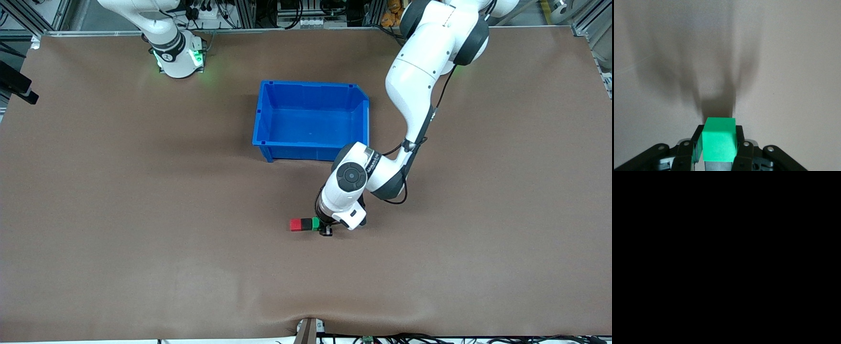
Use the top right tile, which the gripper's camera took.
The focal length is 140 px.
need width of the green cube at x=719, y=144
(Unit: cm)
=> Approximately 3.2 centimeters
